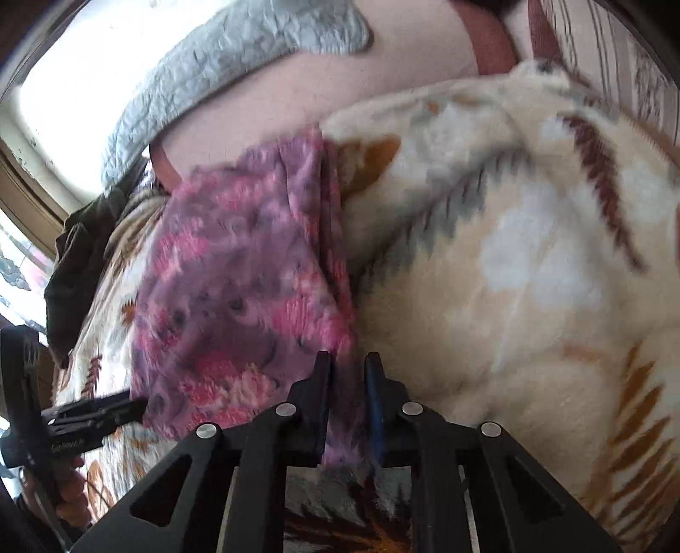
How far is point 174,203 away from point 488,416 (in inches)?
12.00

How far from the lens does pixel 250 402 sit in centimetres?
13.2

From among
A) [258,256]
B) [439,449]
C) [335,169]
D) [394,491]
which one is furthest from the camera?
[335,169]

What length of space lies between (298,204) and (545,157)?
0.692ft

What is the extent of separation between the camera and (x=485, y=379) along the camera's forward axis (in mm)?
105

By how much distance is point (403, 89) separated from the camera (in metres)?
0.326

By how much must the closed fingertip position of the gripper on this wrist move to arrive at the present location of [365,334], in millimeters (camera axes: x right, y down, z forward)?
(11, -11, 17)

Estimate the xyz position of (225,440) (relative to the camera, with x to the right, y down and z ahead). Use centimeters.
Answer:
(-3.6, 4.7, 6.6)

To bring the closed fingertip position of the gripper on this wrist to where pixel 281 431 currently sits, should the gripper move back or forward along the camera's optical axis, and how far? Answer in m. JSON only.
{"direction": "back", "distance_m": 0.061}

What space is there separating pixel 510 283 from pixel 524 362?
0.138 ft

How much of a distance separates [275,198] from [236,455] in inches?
6.87

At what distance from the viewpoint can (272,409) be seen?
0.076 m

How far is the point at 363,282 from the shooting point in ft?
0.539

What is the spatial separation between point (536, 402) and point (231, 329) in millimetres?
166

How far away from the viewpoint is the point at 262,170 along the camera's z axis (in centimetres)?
22.3

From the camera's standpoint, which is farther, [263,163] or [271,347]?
[263,163]

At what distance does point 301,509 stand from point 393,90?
0.502 metres

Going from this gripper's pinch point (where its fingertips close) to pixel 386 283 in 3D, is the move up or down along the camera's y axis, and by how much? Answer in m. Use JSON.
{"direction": "up", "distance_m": 0.040}

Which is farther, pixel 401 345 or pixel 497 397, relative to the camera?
pixel 401 345

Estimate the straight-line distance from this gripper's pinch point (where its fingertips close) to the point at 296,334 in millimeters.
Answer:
31

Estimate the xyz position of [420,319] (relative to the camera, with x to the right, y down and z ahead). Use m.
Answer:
(0.041, 0.016, 0.137)

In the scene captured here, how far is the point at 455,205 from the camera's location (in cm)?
16.1

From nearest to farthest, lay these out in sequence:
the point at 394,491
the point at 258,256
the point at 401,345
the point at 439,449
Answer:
the point at 439,449 < the point at 394,491 < the point at 401,345 < the point at 258,256

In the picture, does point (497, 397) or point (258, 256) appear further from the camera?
point (258, 256)

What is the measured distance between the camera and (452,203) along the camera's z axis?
0.535 feet

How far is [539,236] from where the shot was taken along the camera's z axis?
121mm

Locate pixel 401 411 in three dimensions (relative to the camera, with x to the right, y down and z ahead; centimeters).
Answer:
(1.8, 3.9, 7.5)
